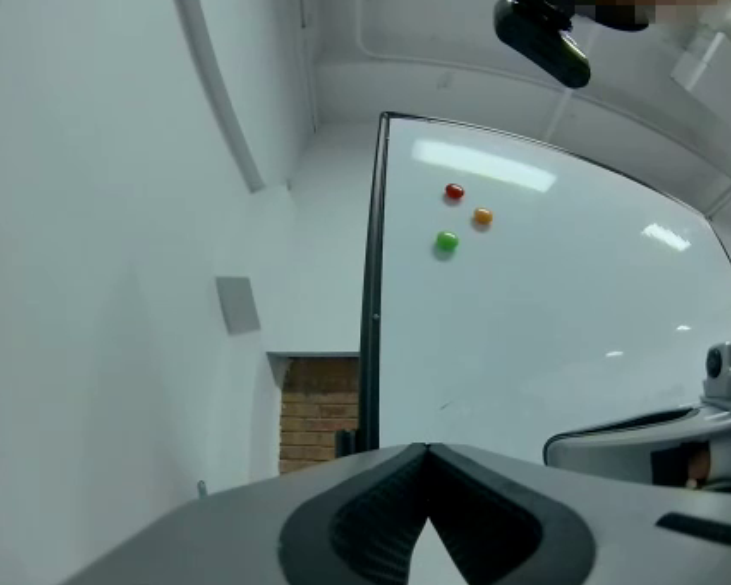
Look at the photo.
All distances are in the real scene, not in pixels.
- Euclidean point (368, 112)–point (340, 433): 1890mm.
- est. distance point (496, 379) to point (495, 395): 17mm.
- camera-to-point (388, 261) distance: 304mm.
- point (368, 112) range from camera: 1571mm.
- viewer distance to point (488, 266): 300mm.
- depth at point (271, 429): 995mm.
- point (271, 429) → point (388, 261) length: 1009mm.
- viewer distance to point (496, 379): 235mm.
